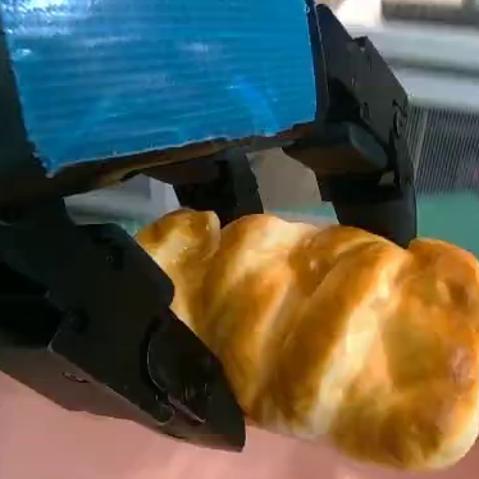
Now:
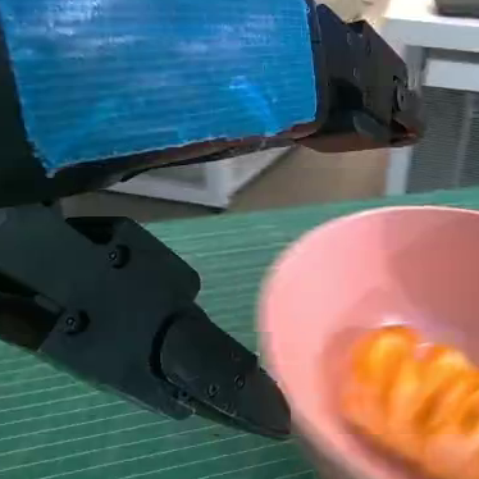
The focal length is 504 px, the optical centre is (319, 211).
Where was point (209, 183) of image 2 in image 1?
[155, 198]
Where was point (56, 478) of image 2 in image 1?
out of view
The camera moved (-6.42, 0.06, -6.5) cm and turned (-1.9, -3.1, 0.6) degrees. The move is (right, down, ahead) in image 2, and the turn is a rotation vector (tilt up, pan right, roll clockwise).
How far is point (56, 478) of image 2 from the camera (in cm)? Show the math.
In image 1: out of view, so can't triangulate
Depth ≈ 25.5 cm
